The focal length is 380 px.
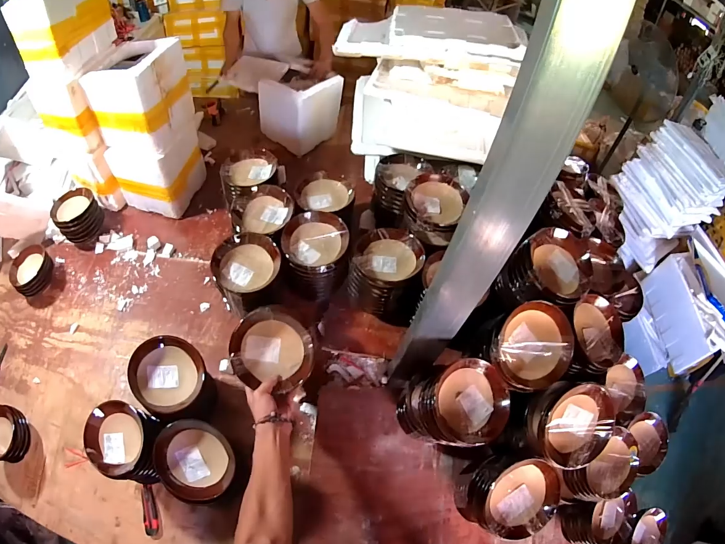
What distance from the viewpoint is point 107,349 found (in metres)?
0.88

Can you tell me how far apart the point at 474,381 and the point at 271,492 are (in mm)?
424

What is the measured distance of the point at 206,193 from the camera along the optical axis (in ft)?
3.96

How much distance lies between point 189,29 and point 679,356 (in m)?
3.37

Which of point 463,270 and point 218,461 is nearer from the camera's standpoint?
point 463,270

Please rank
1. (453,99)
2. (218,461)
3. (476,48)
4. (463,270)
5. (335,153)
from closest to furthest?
1. (463,270)
2. (218,461)
3. (476,48)
4. (453,99)
5. (335,153)

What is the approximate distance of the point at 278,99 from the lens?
46.15 inches

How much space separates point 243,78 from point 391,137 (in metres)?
0.78

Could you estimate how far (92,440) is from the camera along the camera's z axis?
576 millimetres

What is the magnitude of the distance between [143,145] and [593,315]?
3.932ft

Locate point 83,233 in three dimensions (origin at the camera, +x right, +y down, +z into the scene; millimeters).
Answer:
(-910, -119, 991)

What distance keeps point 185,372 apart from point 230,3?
4.849 ft

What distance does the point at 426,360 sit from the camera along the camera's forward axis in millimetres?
801

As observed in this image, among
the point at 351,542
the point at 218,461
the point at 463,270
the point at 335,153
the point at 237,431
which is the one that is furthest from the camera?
the point at 335,153

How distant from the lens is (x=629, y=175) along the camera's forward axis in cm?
170.6

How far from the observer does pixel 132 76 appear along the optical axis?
0.69 meters

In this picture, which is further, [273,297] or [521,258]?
[273,297]

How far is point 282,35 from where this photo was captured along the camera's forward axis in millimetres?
1457

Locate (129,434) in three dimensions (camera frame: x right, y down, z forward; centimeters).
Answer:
(-48.5, 35.1, 63.5)

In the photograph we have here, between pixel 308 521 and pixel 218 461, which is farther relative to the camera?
pixel 308 521

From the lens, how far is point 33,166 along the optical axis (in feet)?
3.52

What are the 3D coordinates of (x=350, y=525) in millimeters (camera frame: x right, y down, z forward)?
(-18, 574, 719)

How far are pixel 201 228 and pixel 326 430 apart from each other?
2.429ft
